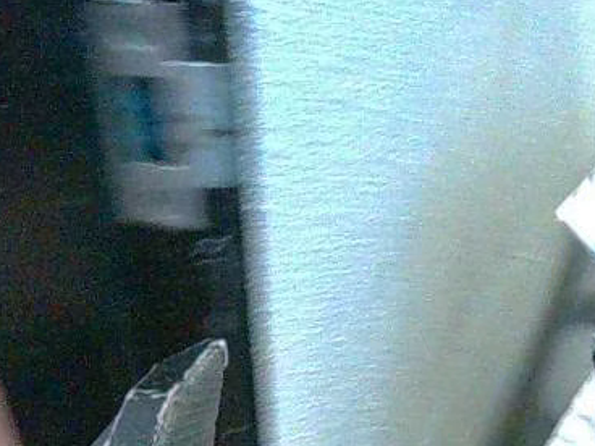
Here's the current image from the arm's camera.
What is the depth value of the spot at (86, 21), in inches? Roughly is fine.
Roughly 7 inches.
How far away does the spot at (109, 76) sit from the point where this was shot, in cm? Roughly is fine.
The depth is 19 centimetres.
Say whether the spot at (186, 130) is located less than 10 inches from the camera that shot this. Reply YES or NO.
YES
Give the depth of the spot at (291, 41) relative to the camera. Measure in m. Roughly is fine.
The spot at (291, 41) sits about 0.22 metres away.
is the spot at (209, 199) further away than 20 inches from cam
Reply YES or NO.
NO
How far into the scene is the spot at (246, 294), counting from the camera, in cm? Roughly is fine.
About 24 centimetres.
